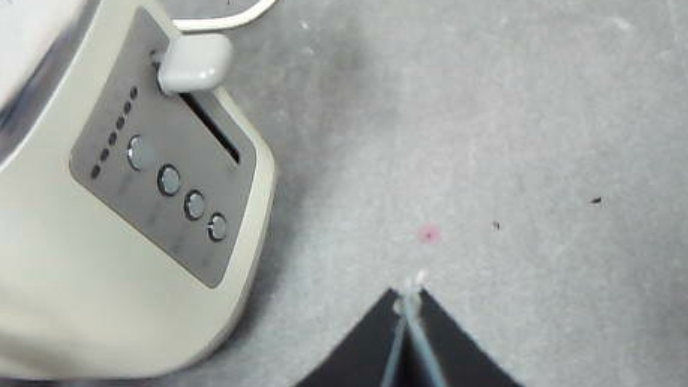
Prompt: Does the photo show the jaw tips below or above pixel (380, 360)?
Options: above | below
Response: above

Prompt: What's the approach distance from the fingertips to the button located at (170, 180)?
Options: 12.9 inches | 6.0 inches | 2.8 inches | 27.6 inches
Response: 6.0 inches

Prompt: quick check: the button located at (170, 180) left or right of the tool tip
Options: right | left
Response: left

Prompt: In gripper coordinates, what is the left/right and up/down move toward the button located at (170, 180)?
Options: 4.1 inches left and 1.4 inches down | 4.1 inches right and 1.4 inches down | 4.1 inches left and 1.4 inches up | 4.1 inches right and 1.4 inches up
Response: 4.1 inches left and 1.4 inches down

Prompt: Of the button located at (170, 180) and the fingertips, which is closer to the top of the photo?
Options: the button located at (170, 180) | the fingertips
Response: the button located at (170, 180)

